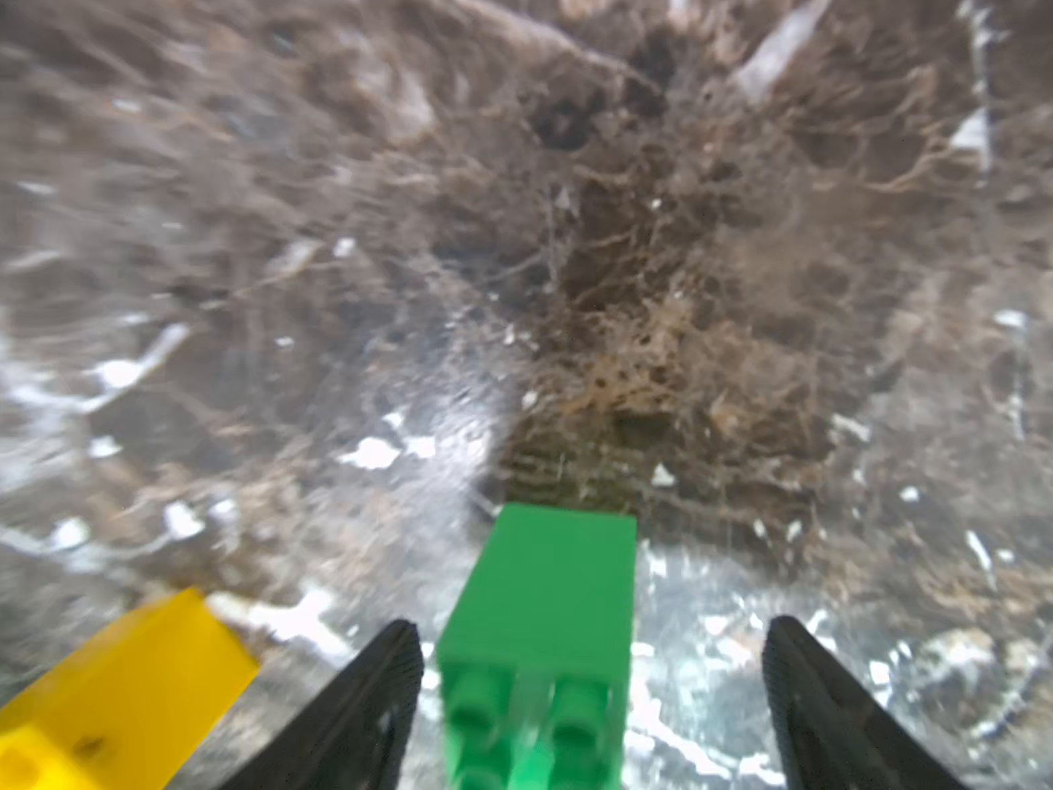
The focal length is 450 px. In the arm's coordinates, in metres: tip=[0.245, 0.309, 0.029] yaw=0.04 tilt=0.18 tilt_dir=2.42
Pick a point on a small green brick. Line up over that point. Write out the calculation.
Small green brick: at (544, 599)
Going straight down, the gripper lands at: (596, 643)
Offset right in the picture: about -0.008 m
Offset up in the picture: about 0.017 m
Picture right, in the arm's axes = (cos(yaw), sin(yaw)) = (cos(0.04), sin(0.04)) = (0.999, 0.040)
Picture up, in the arm's axes = (-sin(yaw), cos(yaw)) = (-0.040, 0.999)
Move = offset right * picture right + offset up * picture up = -0.008 * (0.999, 0.040) + 0.017 * (-0.040, 0.999) = (-0.009, 0.017) m
Goal = tip + move = (0.245, 0.309) + (-0.009, 0.017) = (0.236, 0.326) m
Length of the move = sqrt((-0.009)^2 + 0.017^2) = 0.019 m
Lined up to begin with (within 0.02 m)? 0.019 < 0.02, so yes
